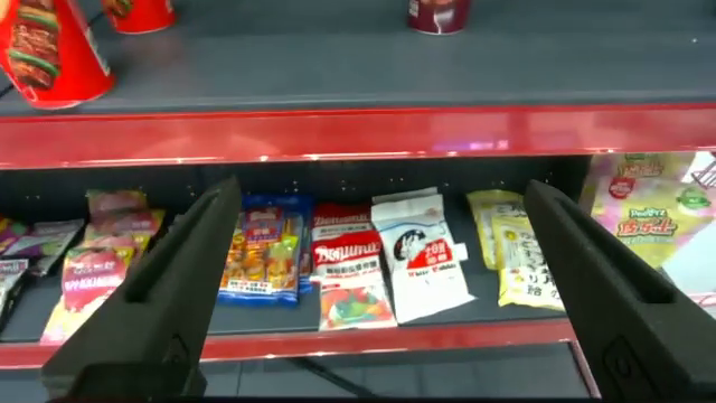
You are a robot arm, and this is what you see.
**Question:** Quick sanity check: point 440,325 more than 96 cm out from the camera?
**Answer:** no

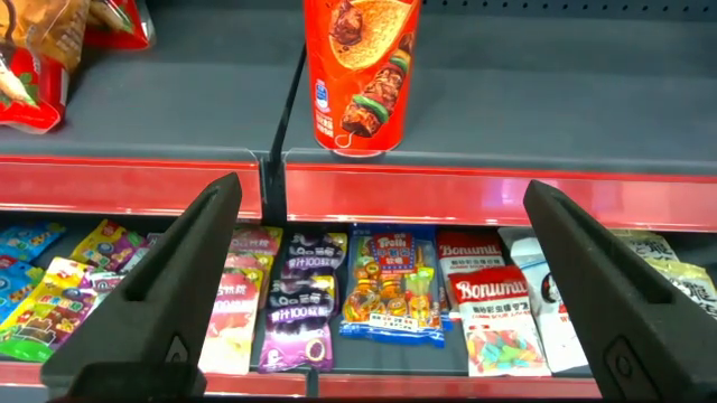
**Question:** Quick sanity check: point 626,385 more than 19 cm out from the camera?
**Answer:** no

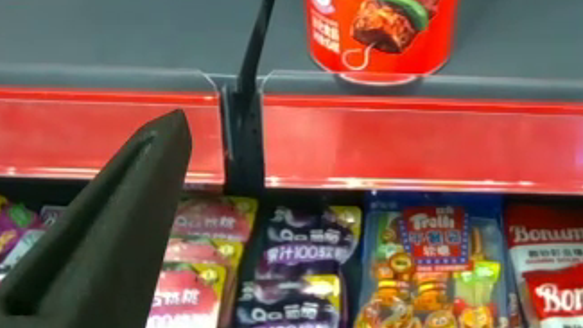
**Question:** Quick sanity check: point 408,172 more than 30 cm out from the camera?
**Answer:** no

